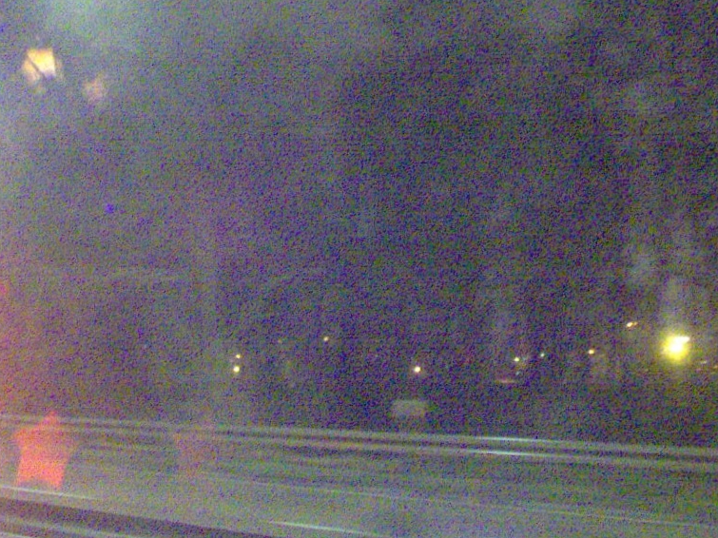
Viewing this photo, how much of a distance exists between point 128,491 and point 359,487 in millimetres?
3428

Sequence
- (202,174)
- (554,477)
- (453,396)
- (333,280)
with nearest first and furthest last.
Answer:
1. (554,477)
2. (333,280)
3. (202,174)
4. (453,396)

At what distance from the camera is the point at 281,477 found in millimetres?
14845

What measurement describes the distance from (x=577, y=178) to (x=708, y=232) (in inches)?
583

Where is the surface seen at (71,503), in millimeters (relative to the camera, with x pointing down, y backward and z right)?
(2730, -10889, -3441)

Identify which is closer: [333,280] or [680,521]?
[680,521]

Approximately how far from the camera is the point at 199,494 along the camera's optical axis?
12.6 m

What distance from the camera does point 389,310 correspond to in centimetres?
3312

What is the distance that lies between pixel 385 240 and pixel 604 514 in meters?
16.3

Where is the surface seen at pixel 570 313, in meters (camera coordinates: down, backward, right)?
(2.07, -45.87, 9.69)

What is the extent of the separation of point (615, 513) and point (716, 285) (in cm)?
2319

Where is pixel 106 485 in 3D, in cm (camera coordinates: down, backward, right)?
(307, -1334, -366)

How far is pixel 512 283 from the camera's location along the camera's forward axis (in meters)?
30.3

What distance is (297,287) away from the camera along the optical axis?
21.8 m

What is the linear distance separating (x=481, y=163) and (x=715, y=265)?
864cm

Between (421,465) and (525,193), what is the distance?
30.9 metres

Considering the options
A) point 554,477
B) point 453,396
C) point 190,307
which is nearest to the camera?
point 554,477

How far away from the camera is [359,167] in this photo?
33.8 metres

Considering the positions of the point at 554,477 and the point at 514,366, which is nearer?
the point at 554,477

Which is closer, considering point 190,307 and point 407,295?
point 190,307

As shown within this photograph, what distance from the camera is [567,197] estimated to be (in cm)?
4410

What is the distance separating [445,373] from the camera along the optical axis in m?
34.0

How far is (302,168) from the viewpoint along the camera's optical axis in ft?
98.3
